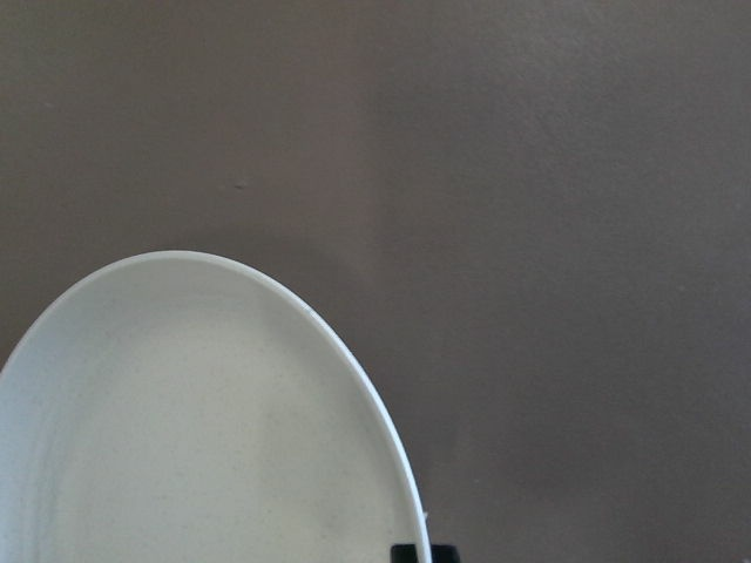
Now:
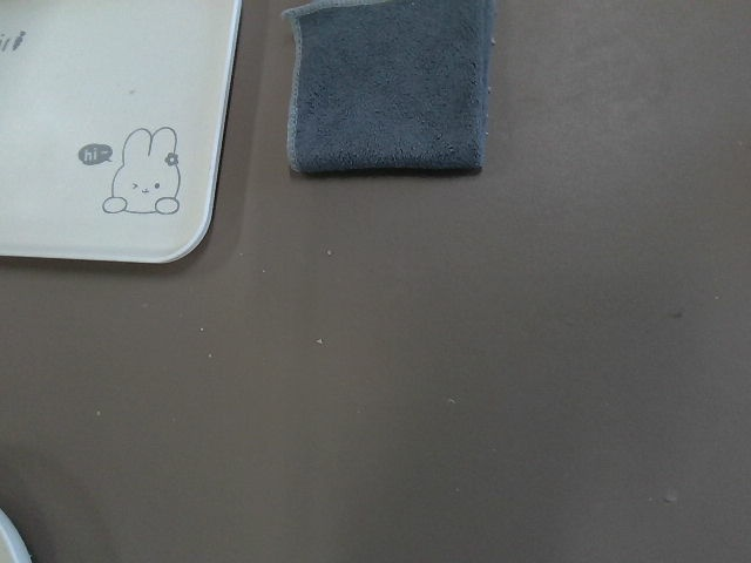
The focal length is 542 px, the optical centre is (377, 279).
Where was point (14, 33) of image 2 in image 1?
out of view
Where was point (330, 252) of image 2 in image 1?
out of view
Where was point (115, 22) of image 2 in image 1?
out of view
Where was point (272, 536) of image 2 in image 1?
out of view
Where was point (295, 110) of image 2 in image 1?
out of view
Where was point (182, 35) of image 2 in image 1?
out of view
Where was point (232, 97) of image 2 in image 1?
out of view
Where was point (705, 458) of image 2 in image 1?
[290, 138]
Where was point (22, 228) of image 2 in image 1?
out of view
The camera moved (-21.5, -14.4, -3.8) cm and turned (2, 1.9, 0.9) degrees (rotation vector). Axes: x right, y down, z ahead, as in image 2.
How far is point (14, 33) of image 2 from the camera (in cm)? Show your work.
Same point in image 1: out of view, so can't triangulate
Estimated depth ≈ 43.5 cm
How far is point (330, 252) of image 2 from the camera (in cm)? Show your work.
Same point in image 1: out of view, so can't triangulate
Estimated depth ≈ 34.2 cm
